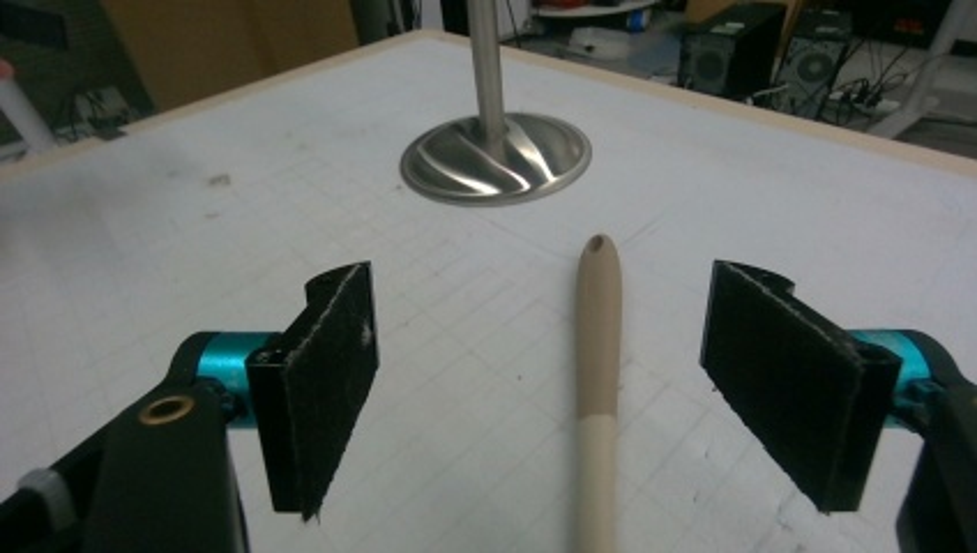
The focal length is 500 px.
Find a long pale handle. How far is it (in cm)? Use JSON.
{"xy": [597, 273], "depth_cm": 25.5}
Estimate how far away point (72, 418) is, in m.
0.234
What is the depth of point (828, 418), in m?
0.069
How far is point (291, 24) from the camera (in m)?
1.761
